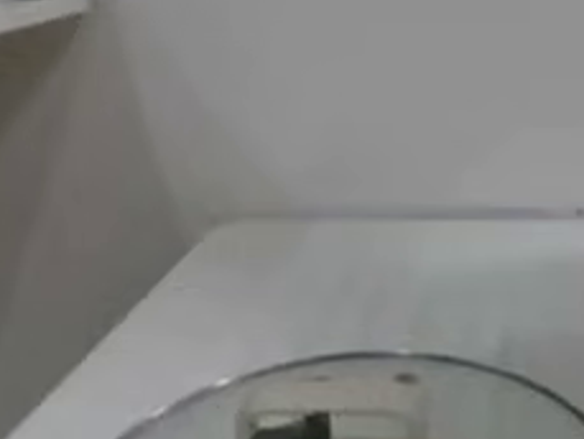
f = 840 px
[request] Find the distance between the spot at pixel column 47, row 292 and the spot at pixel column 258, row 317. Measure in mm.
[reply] I get 362 millimetres.
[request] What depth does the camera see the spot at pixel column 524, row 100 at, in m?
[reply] About 0.689 metres from the camera.
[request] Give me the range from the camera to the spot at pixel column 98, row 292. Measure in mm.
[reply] It's roughly 882 millimetres from the lens.
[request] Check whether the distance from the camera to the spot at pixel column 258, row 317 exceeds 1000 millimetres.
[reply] No.
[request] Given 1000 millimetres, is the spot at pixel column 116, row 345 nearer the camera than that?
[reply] Yes.
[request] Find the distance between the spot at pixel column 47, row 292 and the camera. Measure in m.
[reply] About 0.900 metres.
